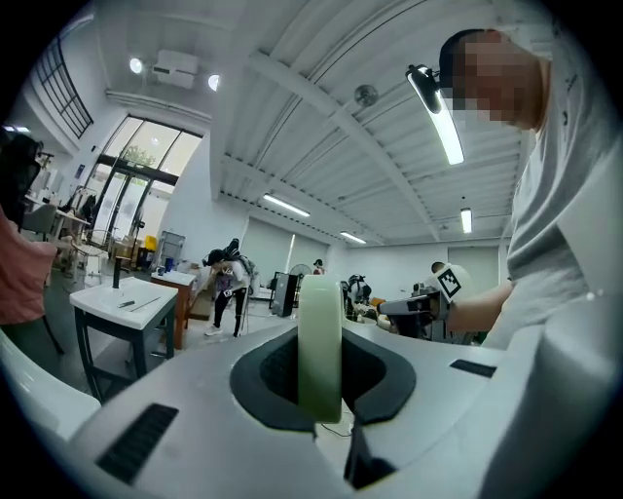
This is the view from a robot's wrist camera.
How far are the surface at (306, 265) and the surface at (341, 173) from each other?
371.1 centimetres
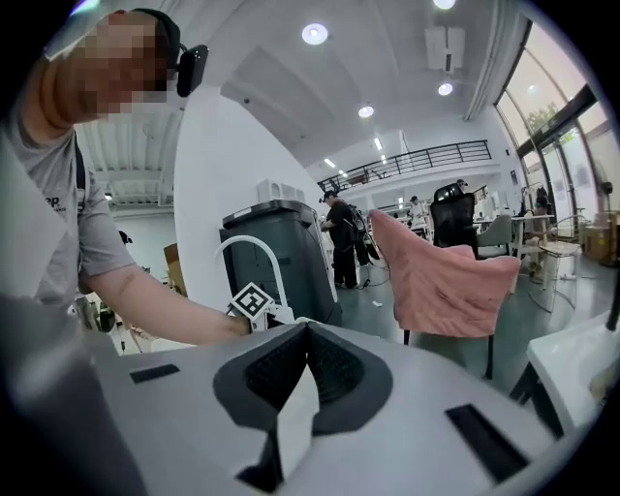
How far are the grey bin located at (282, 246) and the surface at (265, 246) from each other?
37.0 centimetres
